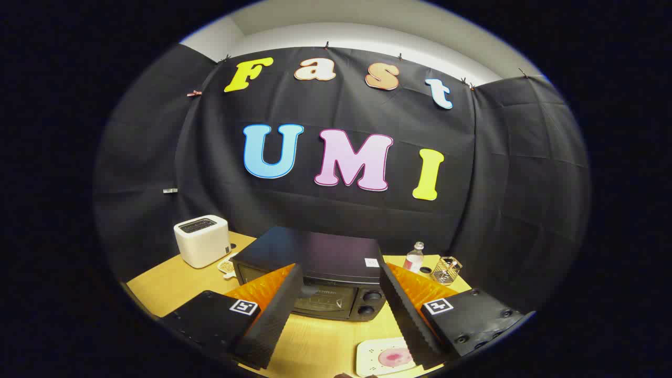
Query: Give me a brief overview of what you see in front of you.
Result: I see a light wooden table with appliances and a few small items on it, in front of a black cloth backdrop. Large colourful cut-out letters are fixed to the cloth. Two gripper fingers with orange and black parts reach in from the bottom of the view.
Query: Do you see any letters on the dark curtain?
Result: Yes, several colourful ones.
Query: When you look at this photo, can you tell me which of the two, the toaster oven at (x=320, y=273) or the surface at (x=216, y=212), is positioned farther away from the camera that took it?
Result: It's the surface at (x=216, y=212).
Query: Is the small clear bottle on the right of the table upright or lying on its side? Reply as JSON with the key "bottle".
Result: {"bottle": "upright"}
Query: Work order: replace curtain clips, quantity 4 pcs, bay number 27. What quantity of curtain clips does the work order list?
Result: The work order lists 4 pcs of curtain clips.
